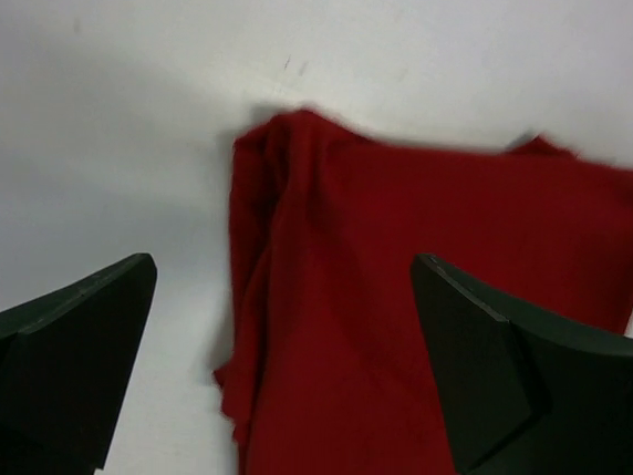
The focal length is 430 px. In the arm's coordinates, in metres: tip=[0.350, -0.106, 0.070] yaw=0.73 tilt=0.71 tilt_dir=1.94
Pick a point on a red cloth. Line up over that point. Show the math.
Red cloth: at (329, 386)
Spot straight below the gripper: (249, 221)
Gap right in the picture ≈ 0.036 m
Gap up in the picture ≈ -0.090 m
Picture right, in the arm's axes = (cos(yaw), sin(yaw)) = (cos(0.73), sin(0.73)) = (0.745, 0.667)
Picture up, in the arm's axes = (-sin(yaw), cos(yaw)) = (-0.667, 0.745)
Move = gap right * picture right + gap up * picture up = 0.036 * (0.745, 0.667) + (-0.090) * (-0.667, 0.745) = (0.087, -0.043) m
New position = tip + move = (0.350, -0.106) + (0.087, -0.043) = (0.437, -0.149) m
Distance to move = sqrt(0.087^2 + (-0.043)^2) = 0.097 m
Lined up already (within 0.02 m)? 0.097 >= 0.02, so no
